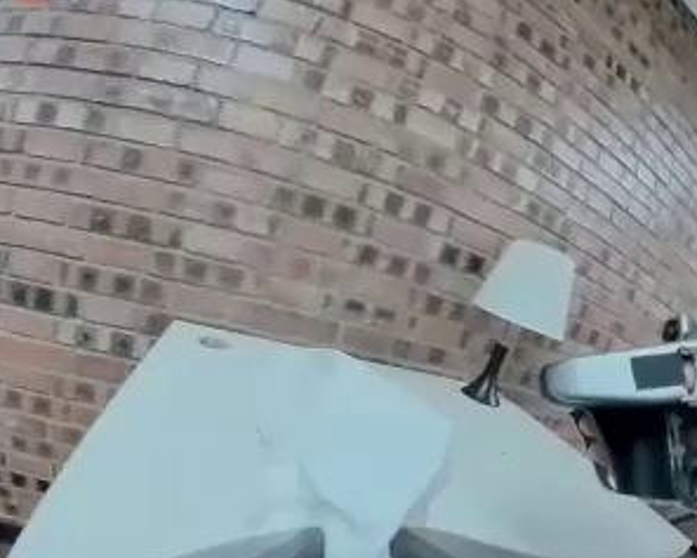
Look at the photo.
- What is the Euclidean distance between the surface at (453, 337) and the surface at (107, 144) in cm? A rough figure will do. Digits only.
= 87
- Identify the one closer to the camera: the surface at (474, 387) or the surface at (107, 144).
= surface at (107, 144)
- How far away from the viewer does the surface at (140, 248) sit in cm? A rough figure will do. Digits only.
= 65
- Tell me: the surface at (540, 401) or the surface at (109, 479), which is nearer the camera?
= surface at (109, 479)
